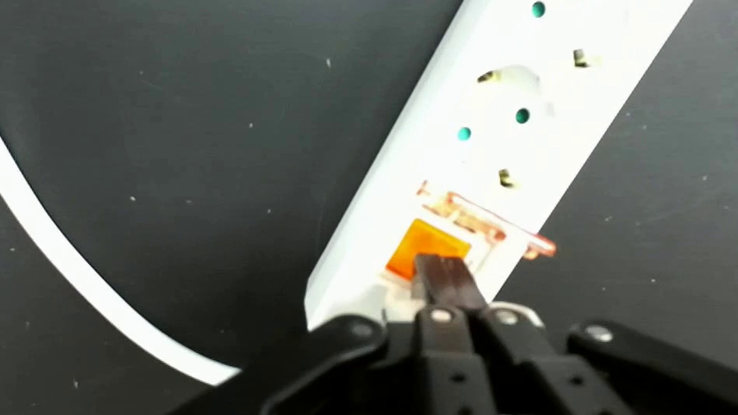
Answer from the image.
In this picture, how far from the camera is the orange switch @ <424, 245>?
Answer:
Roughly 17.7 cm from the viewpoint.
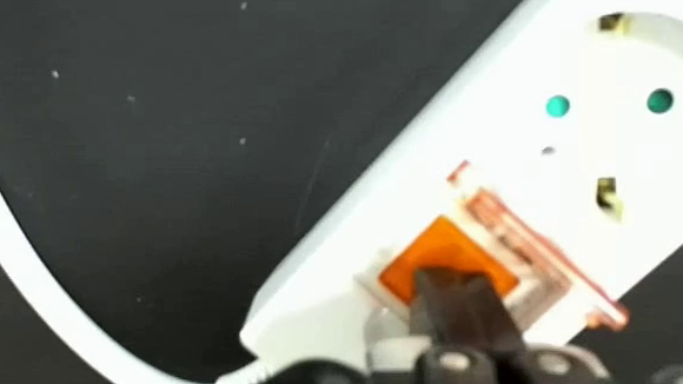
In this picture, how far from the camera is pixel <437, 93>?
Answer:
Roughly 19.8 cm from the viewpoint.
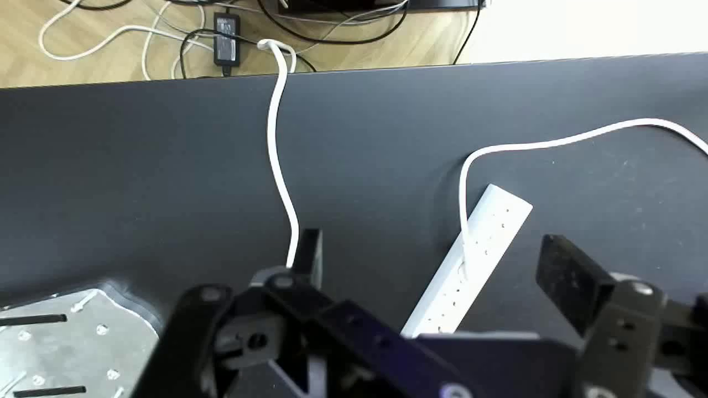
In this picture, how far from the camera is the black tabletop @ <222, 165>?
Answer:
Roughly 50.7 cm from the viewpoint.
